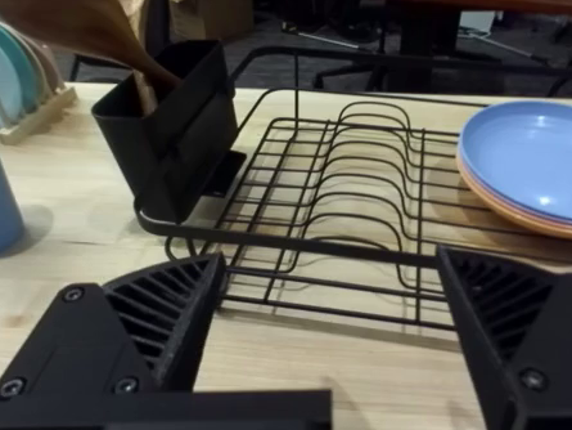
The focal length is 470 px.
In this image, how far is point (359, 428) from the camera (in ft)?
0.942

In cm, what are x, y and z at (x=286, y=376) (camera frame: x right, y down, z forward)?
(0.0, 10.9, 31.8)

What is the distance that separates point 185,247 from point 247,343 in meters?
0.115

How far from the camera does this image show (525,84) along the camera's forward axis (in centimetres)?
224.7

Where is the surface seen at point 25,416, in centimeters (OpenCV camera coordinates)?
(-5.7, 4.4, 10.8)

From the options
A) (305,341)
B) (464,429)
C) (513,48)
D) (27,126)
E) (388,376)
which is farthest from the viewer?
(513,48)

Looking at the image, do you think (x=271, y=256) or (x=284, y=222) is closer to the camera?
(x=271, y=256)

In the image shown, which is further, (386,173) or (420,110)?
(420,110)

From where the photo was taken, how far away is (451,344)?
12.86 inches

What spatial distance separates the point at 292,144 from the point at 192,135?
0.583 feet

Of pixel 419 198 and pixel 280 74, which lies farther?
pixel 280 74

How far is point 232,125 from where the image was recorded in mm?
462

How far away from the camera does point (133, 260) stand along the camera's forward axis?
16.16 inches

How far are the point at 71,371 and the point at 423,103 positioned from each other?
0.567 m

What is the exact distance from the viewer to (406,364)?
0.317 meters

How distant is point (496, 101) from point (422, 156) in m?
0.186

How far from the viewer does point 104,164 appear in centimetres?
52.7

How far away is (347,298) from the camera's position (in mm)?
364

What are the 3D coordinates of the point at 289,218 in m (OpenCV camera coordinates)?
(0.004, 0.003, 0.439)

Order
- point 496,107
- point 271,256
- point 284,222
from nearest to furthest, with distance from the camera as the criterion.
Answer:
1. point 271,256
2. point 284,222
3. point 496,107

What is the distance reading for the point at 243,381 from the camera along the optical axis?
12.51 inches

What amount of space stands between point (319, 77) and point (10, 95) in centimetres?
194.3

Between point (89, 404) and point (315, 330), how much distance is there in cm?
24.9
